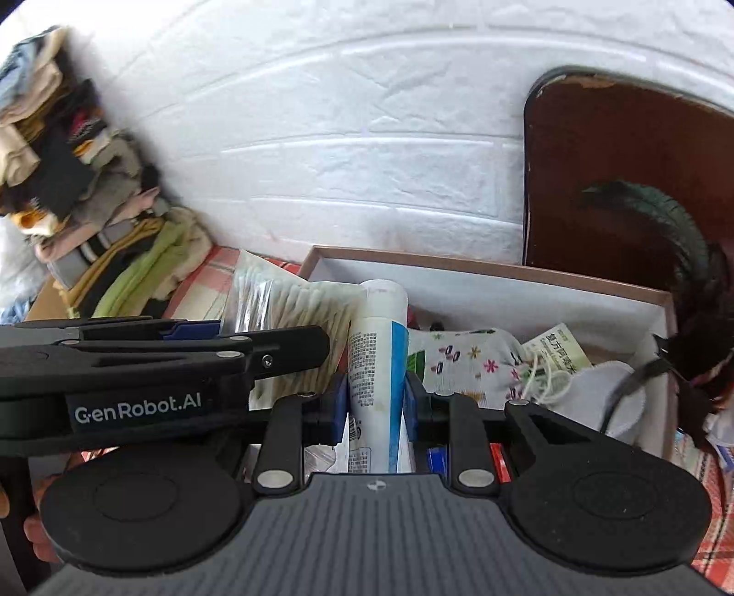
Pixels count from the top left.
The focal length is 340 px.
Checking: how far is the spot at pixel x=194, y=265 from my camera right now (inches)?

Estimated at 21.2 in.

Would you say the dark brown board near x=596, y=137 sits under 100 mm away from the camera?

no

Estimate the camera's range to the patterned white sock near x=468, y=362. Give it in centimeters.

I'd say 22.0 cm.

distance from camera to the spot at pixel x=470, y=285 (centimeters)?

Maybe 26.7 cm.

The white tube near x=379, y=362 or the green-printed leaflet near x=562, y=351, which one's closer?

That would be the white tube.

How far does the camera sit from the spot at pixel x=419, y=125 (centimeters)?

Around 22.0 cm.

